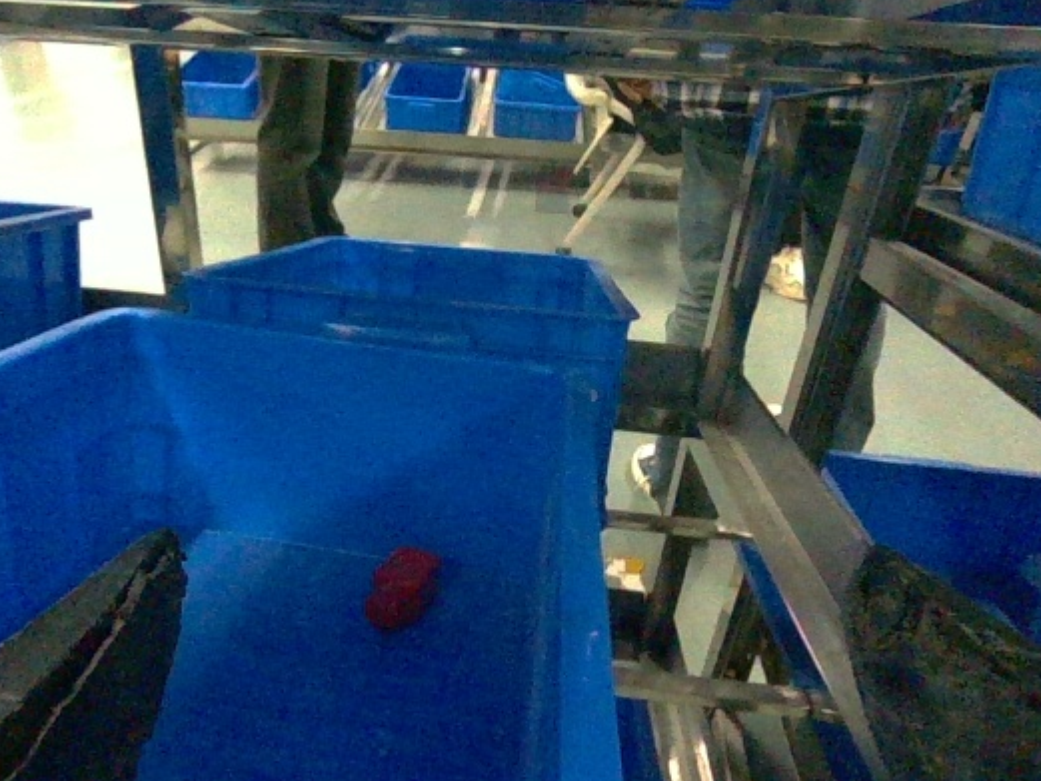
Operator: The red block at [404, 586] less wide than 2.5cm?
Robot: nope
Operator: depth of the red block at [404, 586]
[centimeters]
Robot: approx. 50cm
